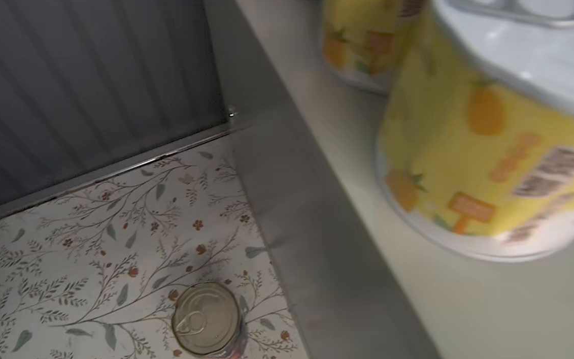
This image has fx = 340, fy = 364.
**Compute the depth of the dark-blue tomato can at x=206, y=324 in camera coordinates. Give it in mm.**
341 mm

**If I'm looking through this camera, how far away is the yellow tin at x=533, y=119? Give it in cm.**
8.5 cm

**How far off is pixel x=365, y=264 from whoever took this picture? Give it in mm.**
146 mm

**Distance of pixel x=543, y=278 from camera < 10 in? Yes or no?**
yes

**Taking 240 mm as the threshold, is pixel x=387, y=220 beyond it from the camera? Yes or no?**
no

